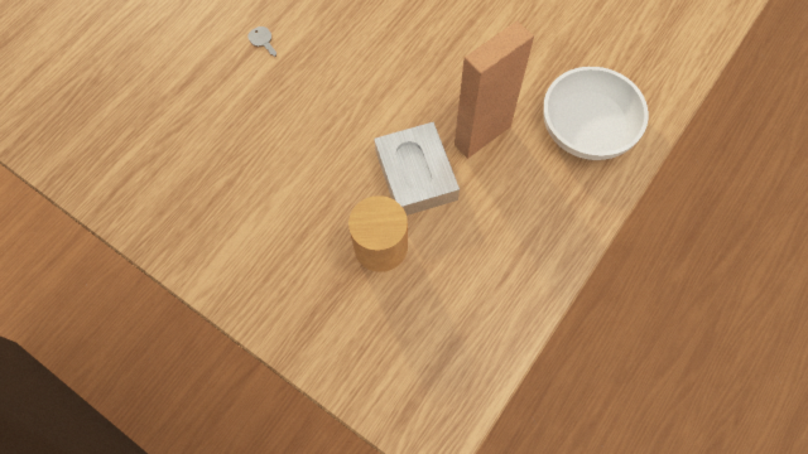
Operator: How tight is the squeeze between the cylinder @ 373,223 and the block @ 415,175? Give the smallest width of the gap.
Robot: Roughly 0.8 cm
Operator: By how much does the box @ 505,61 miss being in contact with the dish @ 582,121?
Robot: Roughly 3.1 cm
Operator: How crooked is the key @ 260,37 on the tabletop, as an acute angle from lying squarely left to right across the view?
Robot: Roughly 54°
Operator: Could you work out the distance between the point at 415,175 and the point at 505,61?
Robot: Roughly 15.5 cm
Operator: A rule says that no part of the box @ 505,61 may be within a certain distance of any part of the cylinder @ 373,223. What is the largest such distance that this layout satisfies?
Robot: Roughly 10.6 cm
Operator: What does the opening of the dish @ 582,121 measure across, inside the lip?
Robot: Roughly 10.0 cm
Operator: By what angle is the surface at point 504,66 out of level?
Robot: Roughly 89°
